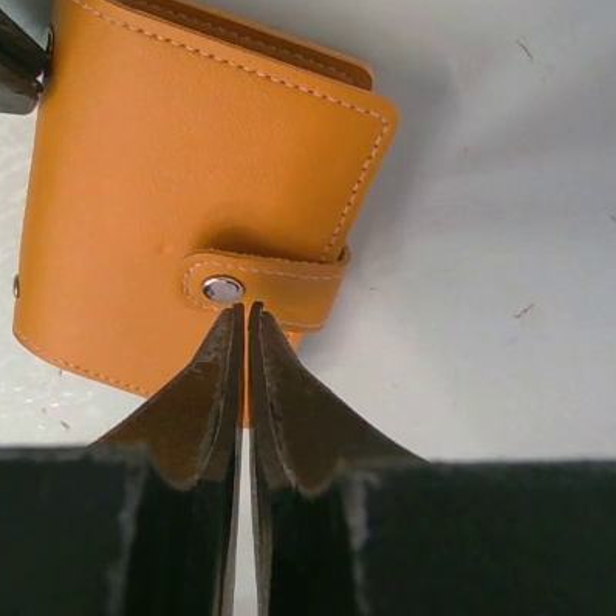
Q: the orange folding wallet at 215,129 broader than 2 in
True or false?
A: true
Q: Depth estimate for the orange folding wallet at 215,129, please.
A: 140 mm
